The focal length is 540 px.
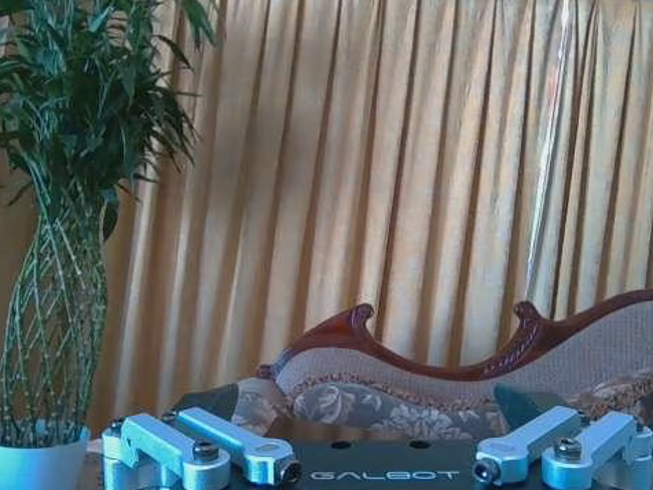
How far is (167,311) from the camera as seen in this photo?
2456 mm

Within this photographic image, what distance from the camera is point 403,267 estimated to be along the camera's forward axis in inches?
94.38

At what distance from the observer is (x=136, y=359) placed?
96.19 inches

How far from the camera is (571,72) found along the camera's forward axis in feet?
7.851

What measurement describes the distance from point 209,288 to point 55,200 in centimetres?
85.1

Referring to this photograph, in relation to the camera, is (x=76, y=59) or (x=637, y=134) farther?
(x=637, y=134)

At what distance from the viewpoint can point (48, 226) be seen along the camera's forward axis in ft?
5.794

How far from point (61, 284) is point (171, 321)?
28.61 inches

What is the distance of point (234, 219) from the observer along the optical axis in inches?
97.61

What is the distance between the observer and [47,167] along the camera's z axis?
1755 mm

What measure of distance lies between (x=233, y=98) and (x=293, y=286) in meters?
0.897

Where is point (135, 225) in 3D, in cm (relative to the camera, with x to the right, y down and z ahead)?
(-86.9, -8.9, 249.1)

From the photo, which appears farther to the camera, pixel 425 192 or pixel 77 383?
pixel 425 192

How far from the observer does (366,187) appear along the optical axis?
2442mm

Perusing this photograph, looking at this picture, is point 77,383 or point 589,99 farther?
point 589,99

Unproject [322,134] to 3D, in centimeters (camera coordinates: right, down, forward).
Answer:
(-1.7, -49.7, 246.7)

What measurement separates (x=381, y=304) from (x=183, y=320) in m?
0.893

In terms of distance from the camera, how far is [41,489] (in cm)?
170.3

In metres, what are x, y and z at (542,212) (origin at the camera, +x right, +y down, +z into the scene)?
(0.949, -0.141, 2.362)

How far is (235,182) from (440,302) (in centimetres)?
106.6

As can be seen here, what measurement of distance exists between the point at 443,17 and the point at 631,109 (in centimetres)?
93.6
